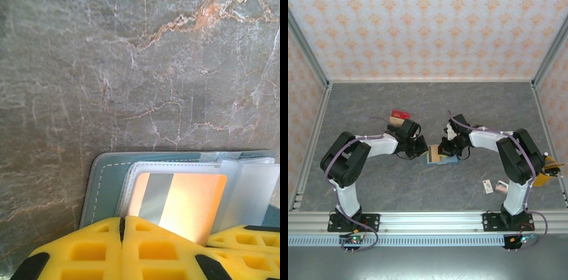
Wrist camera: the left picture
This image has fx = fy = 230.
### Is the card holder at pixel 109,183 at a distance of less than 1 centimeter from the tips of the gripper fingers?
no

